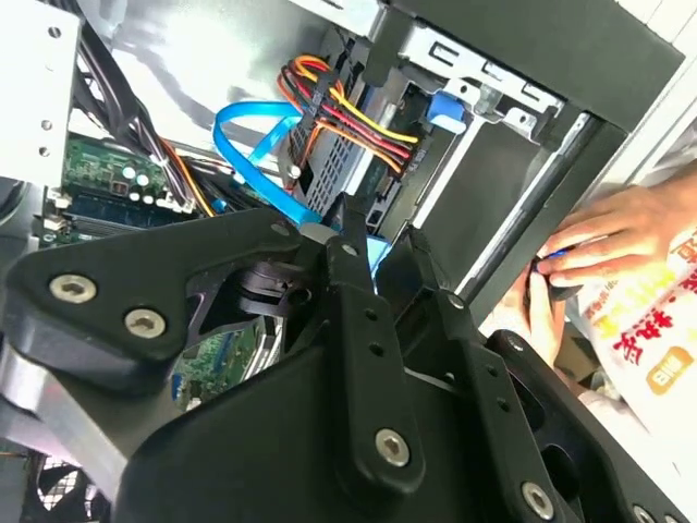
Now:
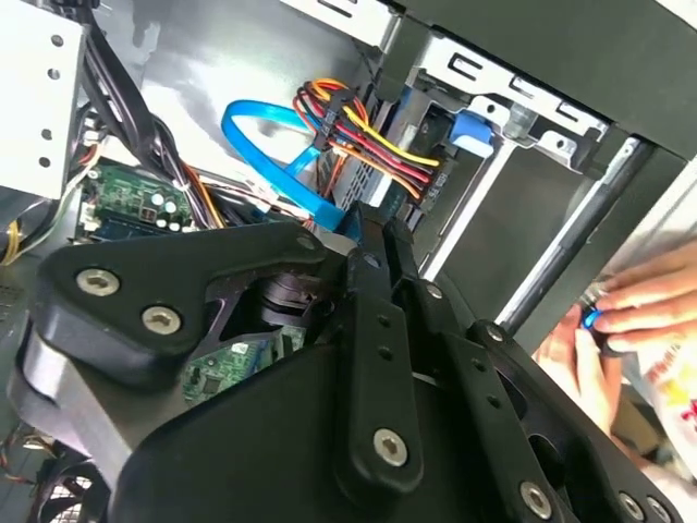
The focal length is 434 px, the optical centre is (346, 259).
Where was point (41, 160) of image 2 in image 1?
[41, 150]
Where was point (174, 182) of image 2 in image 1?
[152, 157]
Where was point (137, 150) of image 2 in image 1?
[118, 130]
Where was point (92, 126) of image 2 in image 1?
hidden
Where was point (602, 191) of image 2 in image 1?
[558, 160]
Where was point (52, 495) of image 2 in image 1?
[45, 465]
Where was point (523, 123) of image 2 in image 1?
[490, 100]
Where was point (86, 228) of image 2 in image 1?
[57, 205]
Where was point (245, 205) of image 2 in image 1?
[221, 176]
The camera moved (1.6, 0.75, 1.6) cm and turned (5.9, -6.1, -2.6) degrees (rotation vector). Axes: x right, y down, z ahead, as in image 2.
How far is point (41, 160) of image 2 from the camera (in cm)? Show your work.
Match in image 1: (41, 150)
Lens distortion: small
Corrected for the turn = (41, 150) rotated by (-5.9, 6.1, 2.6) degrees = (114, 190)
Disparity in x = 114 - 41 = 73 px
Pixels from centre = 114 - 346 = -232 px
Depth = (focal length * move right - pixels from centre * move ahead) / disparity = (434 * 1.6 - (-232) * 1.6) / 73 = (694.4 - (-371.2)) / 73 = 1065.6 / 73 = 14.6 cm
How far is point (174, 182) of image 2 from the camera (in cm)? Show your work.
Match in image 1: (152, 157)
Lens distortion: small
Corrected for the turn = (152, 157) rotated by (-5.9, 6.1, 2.6) degrees = (212, 199)
Disparity in x = 212 - 174 = 38 px
Pixels from centre = 212 - 346 = -134 px
Depth = (focal length * move right - pixels from centre * move ahead) / disparity = (434 * 1.6 - (-134) * 1.6) / 38 = (694.4 - (-214.4)) / 38 = 908.8 / 38 = 23.9 cm
